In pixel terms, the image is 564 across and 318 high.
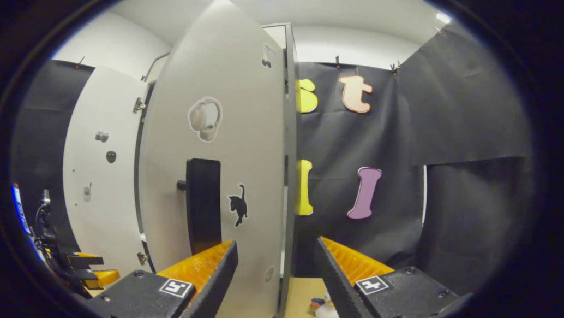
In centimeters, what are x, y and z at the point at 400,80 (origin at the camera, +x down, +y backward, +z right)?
(-54.9, -77.1, 71.6)

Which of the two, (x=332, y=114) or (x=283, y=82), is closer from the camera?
(x=283, y=82)

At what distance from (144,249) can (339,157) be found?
3.107 feet

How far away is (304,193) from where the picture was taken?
33.73 inches

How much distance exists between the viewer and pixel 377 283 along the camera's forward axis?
0.194ft

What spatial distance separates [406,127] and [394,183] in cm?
35.3

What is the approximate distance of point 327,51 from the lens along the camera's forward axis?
97.5 centimetres

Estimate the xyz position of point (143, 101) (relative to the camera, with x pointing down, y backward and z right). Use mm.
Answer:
(-229, -412, -451)

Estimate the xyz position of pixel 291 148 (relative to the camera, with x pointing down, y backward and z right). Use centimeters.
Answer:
(-2.4, -34.2, 1.8)

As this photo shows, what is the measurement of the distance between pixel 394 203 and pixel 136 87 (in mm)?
1232

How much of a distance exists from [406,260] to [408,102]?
3.352 ft

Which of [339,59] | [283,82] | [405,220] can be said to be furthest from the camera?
[339,59]

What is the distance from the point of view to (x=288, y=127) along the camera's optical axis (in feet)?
1.141

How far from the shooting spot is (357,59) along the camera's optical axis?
0.917m

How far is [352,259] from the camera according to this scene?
0.098 m

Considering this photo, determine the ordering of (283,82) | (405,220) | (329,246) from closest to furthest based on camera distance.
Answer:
(329,246) → (283,82) → (405,220)

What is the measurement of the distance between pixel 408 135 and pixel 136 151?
1.203m

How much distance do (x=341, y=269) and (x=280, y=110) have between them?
1.066 ft

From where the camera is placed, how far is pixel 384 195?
2.511 feet

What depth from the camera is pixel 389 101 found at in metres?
0.801

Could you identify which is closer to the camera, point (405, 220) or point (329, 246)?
point (329, 246)

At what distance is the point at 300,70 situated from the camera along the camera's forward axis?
3.126ft
